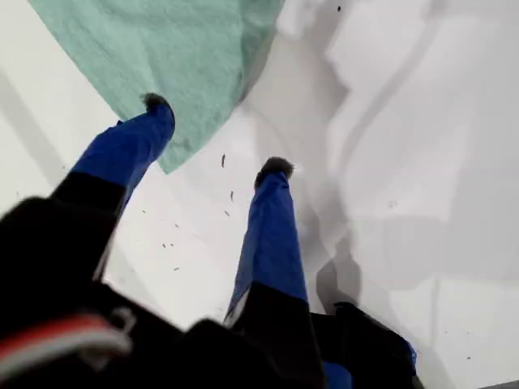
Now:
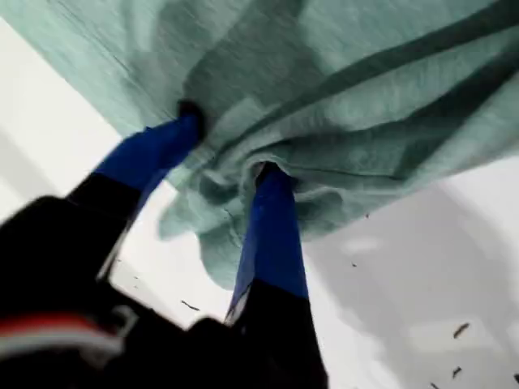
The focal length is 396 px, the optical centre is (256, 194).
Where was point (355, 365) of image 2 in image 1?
[205, 210]
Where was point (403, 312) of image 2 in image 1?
[219, 149]
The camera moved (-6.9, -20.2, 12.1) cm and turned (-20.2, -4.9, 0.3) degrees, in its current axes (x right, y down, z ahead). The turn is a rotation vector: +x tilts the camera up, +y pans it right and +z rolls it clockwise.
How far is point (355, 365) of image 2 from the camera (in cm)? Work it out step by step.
In image 1: (205, 210)
Lens distortion: small
Without the rotation = (205, 210) rotated by (20.2, 4.9, -0.3) degrees = (238, 67)
Shift in y = 67 - 365 = -298 px
Pixels from centre = 67 - 194 = -127 px
Depth = (focal length * move down - pixels from centre * move ahead) / shift = (396 * (-20.2) - (-127) * 12.1) / (-298) = (-7999.2 - (-1536.7)) / (-298) = -6462.5 / (-298) = 21.7 cm
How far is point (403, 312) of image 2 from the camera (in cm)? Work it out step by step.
In image 1: (219, 149)
Lens distortion: small
Without the rotation = (219, 149) rotated by (20.2, 4.9, -0.3) degrees = (250, -4)
Shift in y = -4 - 312 = -316 px
Pixels from centre = -4 - 194 = -198 px
Depth = (focal length * move down - pixels from centre * move ahead) / shift = (396 * (-20.2) - (-198) * 12.1) / (-316) = (-7999.2 - (-2395.8)) / (-316) = -5603.4 / (-316) = 17.7 cm
